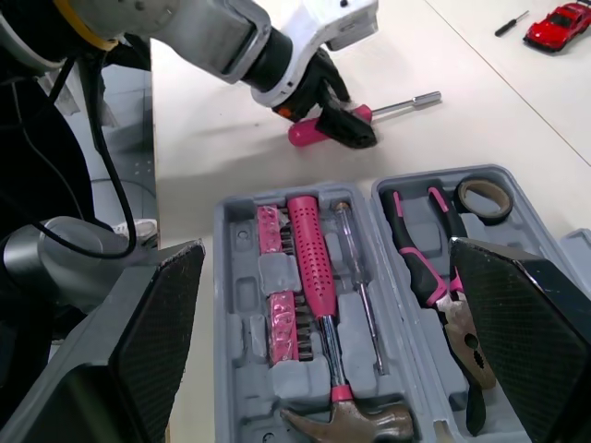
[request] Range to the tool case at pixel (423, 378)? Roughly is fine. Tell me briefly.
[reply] The tool case at pixel (423, 378) is at a depth of 21 cm.
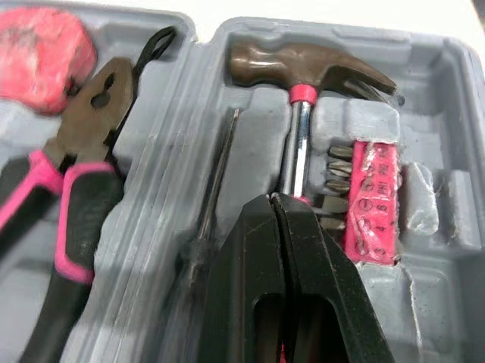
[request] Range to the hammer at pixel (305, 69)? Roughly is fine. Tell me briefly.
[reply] The hammer at pixel (305, 69) is at a depth of 13 cm.
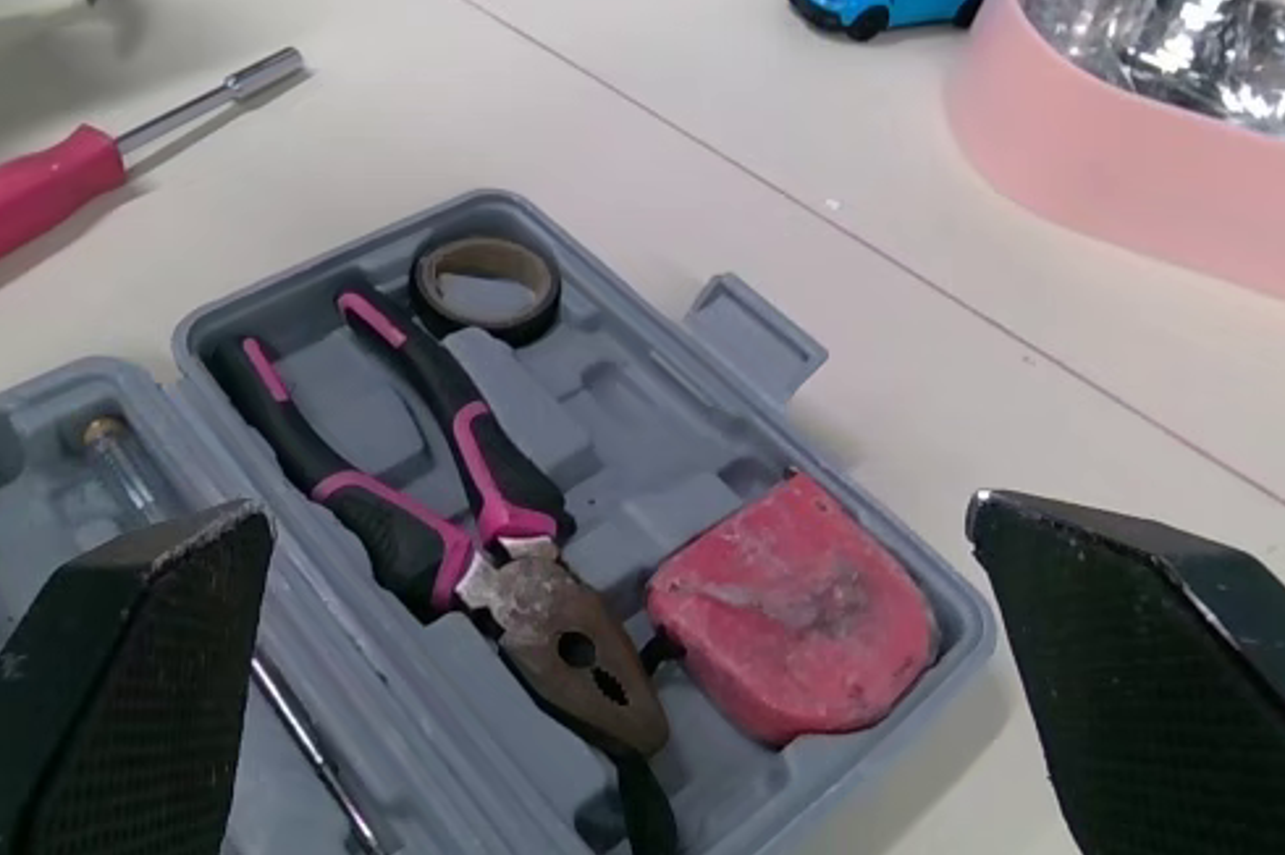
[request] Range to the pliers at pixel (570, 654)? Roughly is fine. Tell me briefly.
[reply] The pliers at pixel (570, 654) is at a depth of 23 cm.
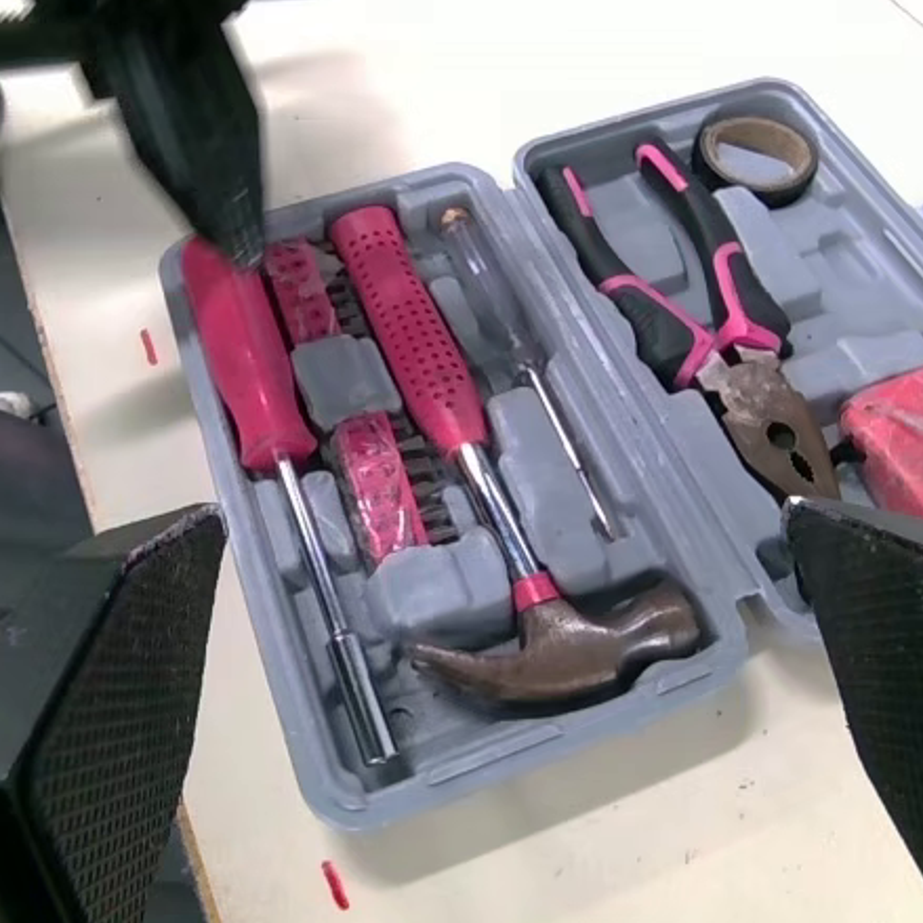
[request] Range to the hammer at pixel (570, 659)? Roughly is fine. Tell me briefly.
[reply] The hammer at pixel (570, 659) is at a depth of 21 cm.
